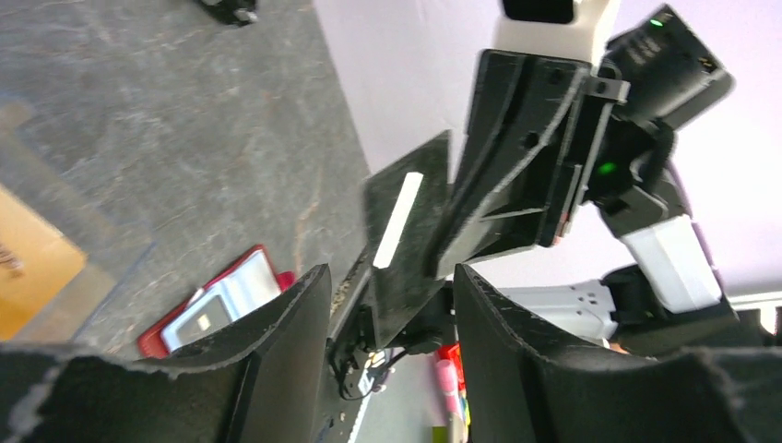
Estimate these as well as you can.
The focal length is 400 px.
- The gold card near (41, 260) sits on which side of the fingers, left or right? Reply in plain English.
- From what I can see, left.
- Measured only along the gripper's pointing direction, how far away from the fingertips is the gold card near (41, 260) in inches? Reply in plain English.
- About 1.5 in, forward only.
